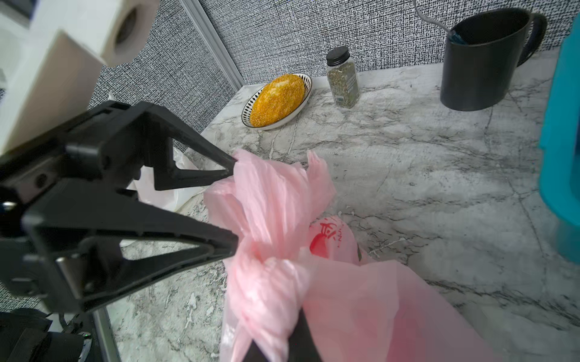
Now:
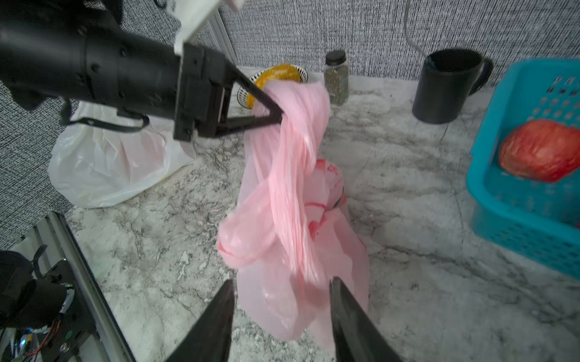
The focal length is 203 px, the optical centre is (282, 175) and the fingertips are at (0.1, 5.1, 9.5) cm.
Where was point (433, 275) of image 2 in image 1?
[506, 325]
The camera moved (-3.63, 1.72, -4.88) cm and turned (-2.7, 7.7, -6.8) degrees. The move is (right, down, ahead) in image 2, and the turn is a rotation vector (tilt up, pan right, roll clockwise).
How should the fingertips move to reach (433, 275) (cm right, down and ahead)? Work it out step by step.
Match in image 1: (506, 325)
Lens distortion: small
Without the rotation = (506, 325) rotated by (2.7, -7.7, 6.8) degrees = (432, 315)
Shift in y = 315 − 275 = 40 px
Pixels from centre = 315 − 175 = 140 px
Depth = (focal length × move down − pixels from centre × move ahead) ÷ shift = (203 × 1.72 − 140 × (-4.88)) ÷ 40 = (349.16 − (-683.2)) ÷ 40 = 1032.36 ÷ 40 = 25.8 cm
Right of the camera ≈ 19.2 cm
Down from the camera ≈ 11.9 cm
Offset = (right, down, depth) − fingertips = (19.2, 11.9, 25.8) − (0.1, 5.1, 9.5) = (19.1, 6.8, 16.3) cm
Would closing now pinch that exact spot? no
